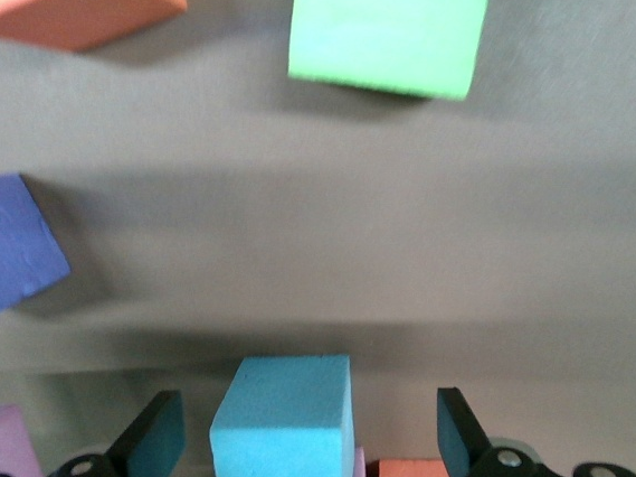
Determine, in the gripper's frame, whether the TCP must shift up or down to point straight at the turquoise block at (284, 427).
down
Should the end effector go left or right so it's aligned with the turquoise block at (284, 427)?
left
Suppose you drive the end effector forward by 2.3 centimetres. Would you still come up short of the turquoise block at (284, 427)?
no
